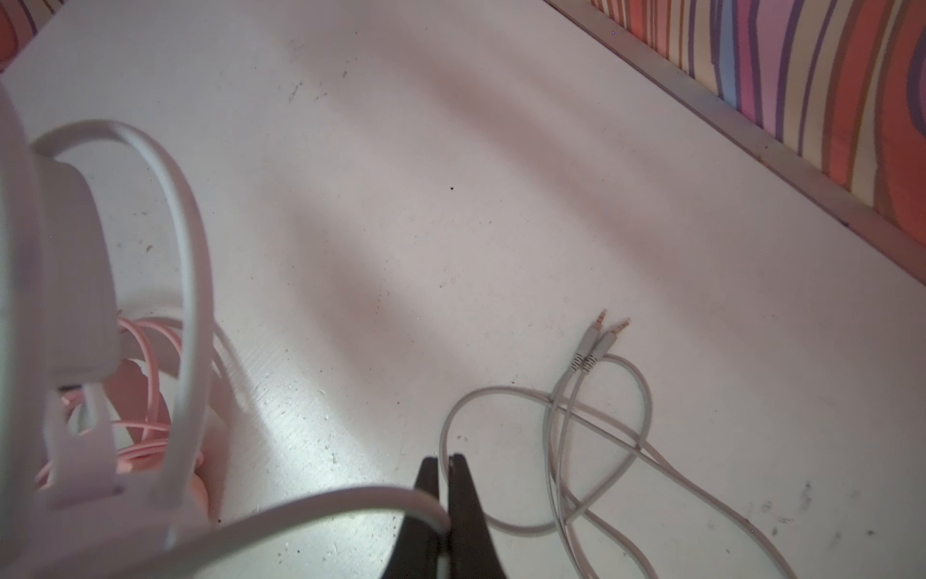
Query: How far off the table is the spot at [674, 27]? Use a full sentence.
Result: Measured up from the table, the spot at [674, 27] is at 0 mm.
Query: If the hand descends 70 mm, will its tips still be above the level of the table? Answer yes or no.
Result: yes
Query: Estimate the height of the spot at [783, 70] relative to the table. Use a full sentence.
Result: Measured up from the table, the spot at [783, 70] is at 19 mm.
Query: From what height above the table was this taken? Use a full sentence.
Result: The lens's height over the table is 262 mm.
